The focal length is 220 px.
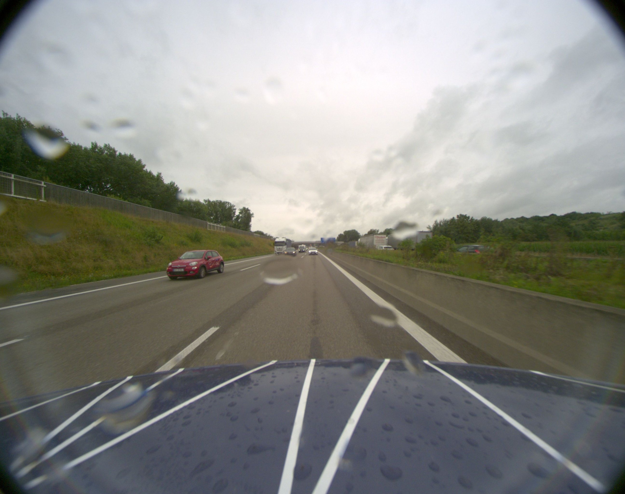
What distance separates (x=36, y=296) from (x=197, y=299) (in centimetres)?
787

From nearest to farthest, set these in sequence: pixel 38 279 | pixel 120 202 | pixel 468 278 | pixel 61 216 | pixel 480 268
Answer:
pixel 468 278, pixel 480 268, pixel 38 279, pixel 61 216, pixel 120 202

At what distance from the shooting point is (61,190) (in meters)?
22.0

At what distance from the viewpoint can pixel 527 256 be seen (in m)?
4.64

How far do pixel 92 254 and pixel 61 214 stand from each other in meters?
6.75

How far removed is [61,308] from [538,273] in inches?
496

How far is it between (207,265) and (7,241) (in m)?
13.2

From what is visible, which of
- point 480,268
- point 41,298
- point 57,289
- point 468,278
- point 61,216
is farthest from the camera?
point 61,216

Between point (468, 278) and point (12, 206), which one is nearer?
point (468, 278)

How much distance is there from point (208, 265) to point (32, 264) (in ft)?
35.4

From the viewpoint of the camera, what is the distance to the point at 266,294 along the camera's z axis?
7.97 metres

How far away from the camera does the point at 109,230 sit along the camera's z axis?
74.3ft

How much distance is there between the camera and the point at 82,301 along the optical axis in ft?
26.1

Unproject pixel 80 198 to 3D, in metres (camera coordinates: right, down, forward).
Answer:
(-25.22, -5.53, 23.72)

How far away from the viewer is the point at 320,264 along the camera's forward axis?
1973 centimetres

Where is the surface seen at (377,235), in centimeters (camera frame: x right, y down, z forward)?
(1269, -269, 4352)

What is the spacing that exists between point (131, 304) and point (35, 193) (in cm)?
2400

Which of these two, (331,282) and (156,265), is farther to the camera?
(156,265)

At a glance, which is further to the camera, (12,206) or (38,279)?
(12,206)

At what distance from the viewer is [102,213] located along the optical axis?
79.6 feet

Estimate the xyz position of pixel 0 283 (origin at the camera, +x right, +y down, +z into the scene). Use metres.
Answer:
(-13.15, 1.40, 9.21)

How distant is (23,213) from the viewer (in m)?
16.9

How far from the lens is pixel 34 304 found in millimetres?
7777
